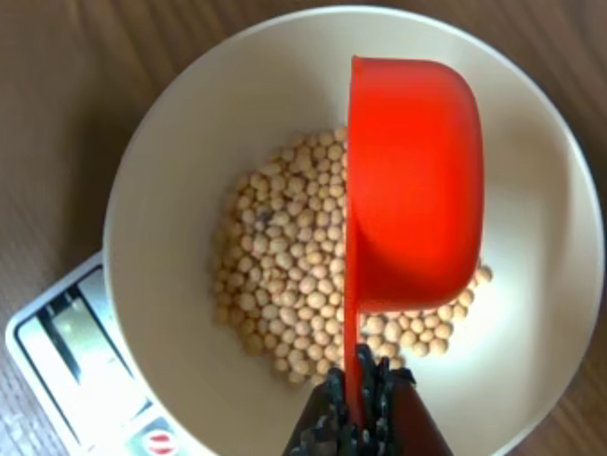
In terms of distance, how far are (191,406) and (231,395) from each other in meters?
0.025

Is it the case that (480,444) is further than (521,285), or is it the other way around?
(521,285)

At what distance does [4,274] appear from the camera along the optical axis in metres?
0.305

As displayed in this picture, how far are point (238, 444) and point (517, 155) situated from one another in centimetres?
14.4

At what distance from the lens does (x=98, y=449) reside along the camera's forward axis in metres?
0.272

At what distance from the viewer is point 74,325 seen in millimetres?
280

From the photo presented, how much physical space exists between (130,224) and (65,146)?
13.3 centimetres

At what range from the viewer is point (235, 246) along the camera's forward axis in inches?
10.01

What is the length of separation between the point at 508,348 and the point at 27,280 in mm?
233

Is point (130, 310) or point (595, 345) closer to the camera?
point (130, 310)

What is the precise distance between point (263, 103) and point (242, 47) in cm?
3.1

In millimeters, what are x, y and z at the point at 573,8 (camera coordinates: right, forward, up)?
(151, 312, 123)

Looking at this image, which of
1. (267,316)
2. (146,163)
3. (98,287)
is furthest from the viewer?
(98,287)

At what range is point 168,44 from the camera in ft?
1.056

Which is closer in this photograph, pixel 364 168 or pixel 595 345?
pixel 364 168

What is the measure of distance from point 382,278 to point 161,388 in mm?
115

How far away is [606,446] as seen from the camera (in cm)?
27.3

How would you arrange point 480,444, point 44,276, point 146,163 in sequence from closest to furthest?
point 480,444 → point 146,163 → point 44,276

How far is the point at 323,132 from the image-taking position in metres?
0.262

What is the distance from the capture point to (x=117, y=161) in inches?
12.28

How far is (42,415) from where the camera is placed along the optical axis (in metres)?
0.292

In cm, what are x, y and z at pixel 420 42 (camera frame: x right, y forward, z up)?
(4.4, 21.3, 6.9)

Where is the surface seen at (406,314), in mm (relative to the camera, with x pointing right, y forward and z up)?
(44, 247, -37)
